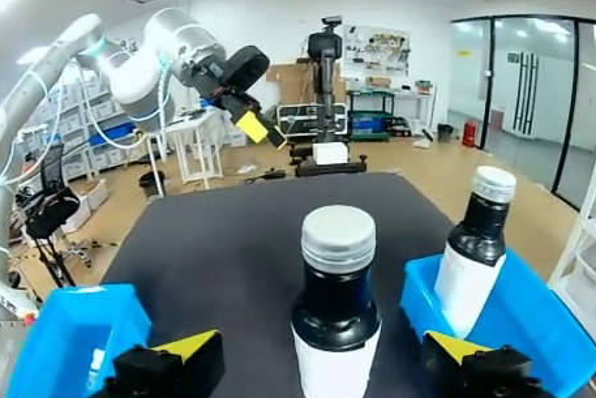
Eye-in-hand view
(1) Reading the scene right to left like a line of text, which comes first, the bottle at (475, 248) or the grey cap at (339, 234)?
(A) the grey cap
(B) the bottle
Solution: (B) the bottle
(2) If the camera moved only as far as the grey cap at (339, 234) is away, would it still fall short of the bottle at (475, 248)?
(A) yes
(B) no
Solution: (A) yes
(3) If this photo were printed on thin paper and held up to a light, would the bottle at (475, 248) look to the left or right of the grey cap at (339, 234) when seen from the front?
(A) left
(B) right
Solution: (B) right
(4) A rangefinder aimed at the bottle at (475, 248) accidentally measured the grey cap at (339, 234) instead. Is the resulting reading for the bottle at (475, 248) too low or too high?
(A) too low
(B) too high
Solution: (A) too low
